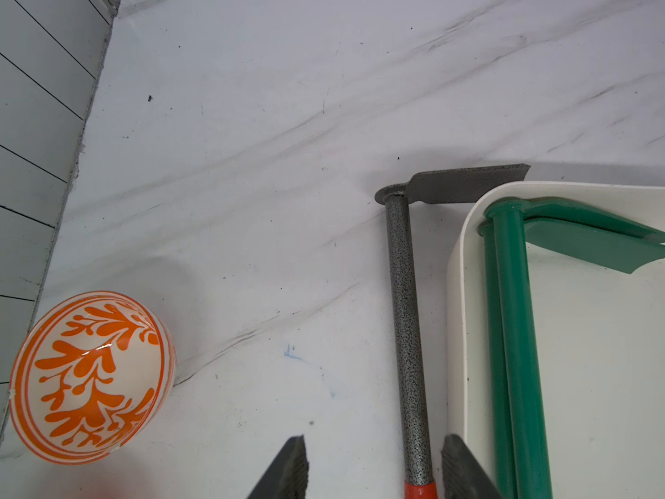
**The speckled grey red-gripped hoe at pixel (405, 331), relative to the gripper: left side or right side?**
Right

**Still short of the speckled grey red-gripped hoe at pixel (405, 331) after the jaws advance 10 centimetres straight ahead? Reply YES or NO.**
YES

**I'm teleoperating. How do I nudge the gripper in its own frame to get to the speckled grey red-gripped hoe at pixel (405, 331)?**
Right: 3.9 centimetres, down: 6.9 centimetres, forward: 14.8 centimetres

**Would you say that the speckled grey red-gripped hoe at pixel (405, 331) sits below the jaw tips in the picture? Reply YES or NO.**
NO

